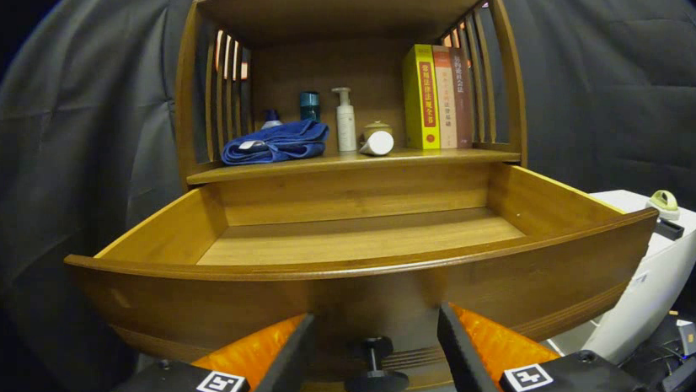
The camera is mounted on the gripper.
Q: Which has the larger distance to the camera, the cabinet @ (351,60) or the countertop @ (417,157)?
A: the cabinet
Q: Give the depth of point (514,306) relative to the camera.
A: 14.4 centimeters
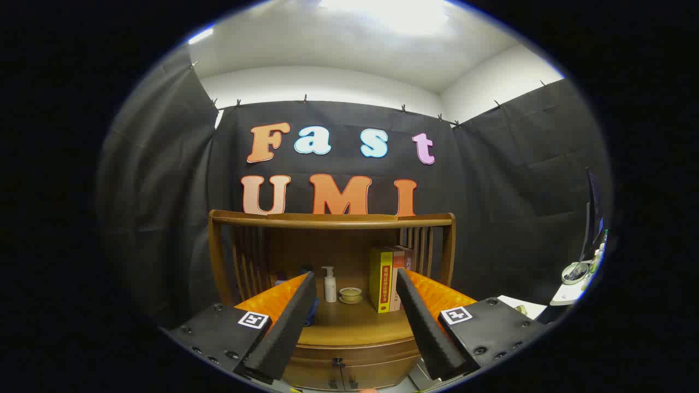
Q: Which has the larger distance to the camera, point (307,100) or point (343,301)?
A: point (307,100)
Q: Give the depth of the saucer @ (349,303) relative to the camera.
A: 62.1 centimeters
